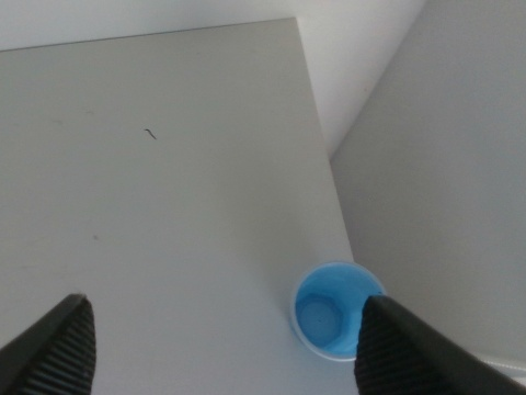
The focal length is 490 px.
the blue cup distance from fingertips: 31.0 cm
